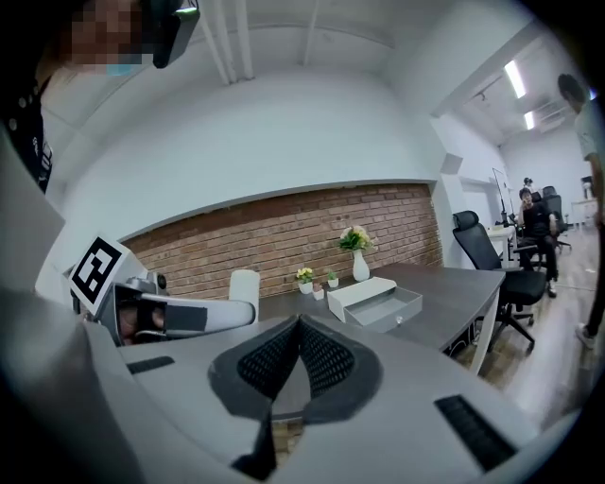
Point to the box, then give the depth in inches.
378,302, 18.9in
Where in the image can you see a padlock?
Not visible.
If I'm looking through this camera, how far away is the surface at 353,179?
37.0in.
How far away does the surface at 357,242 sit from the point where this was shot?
32.4in.
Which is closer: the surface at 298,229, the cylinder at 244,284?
The cylinder at 244,284.
